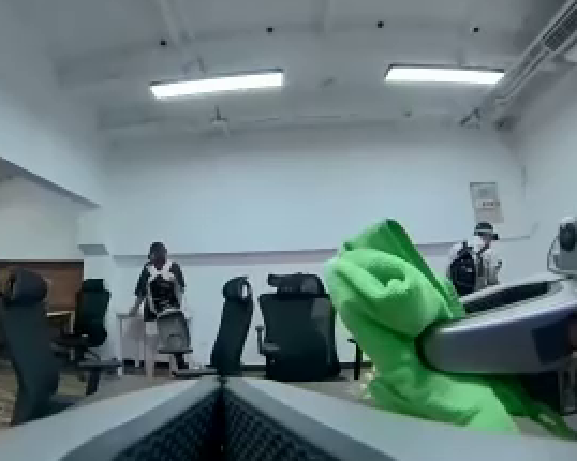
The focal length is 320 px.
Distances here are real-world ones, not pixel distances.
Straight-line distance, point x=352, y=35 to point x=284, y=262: two hundred sixty-one centimetres.
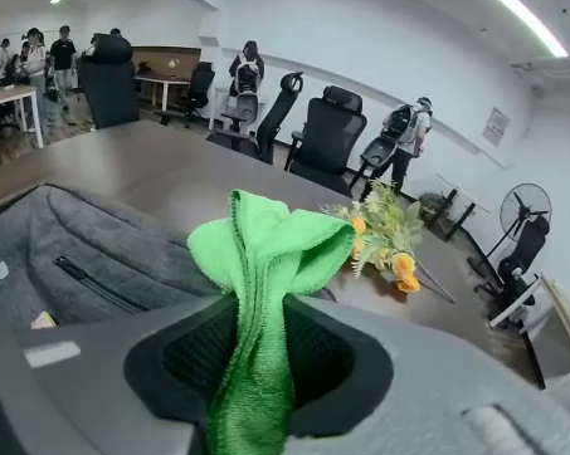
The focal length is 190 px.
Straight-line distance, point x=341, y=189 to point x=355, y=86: two hundred twenty-two centimetres.
